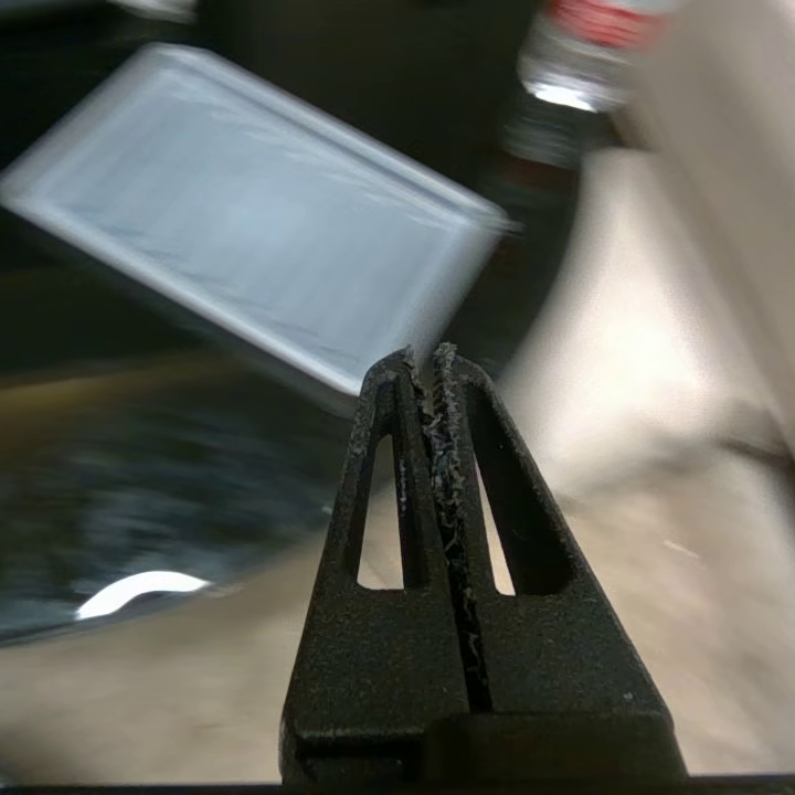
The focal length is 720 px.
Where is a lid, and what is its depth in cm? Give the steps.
Position in the image: (248, 225)
Opposite edges: (81, 103), (443, 327)
Size in the image = √((443 - 81)² + (327 - 103)²) = 426 px
Real size ≈ 30.3 cm
Distance = focal length · real size / size in the image = 720 · 30.3 / 426 = 51.2 cm
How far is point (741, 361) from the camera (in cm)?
85.7
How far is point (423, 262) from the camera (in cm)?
49.8
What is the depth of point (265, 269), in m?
0.48
